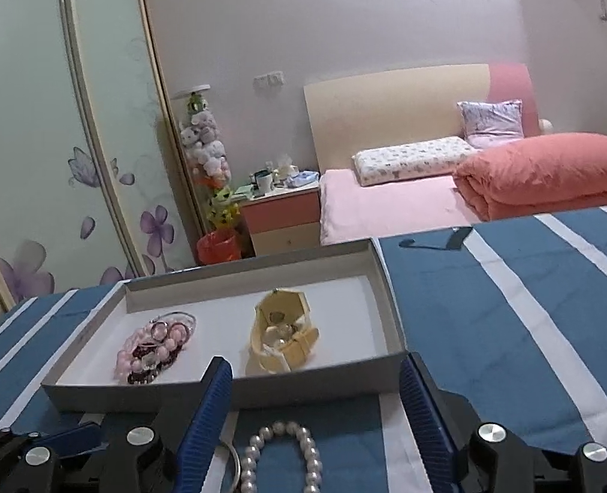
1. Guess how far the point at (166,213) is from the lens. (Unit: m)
2.058 m or so.
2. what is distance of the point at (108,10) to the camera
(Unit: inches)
It's about 60.2 in away.
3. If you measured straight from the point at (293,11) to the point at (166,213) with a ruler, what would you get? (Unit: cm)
roughly 145.3 cm
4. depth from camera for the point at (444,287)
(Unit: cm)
Close to 34.8 cm.
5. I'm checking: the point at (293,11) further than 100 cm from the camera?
yes
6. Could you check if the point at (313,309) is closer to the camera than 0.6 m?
yes
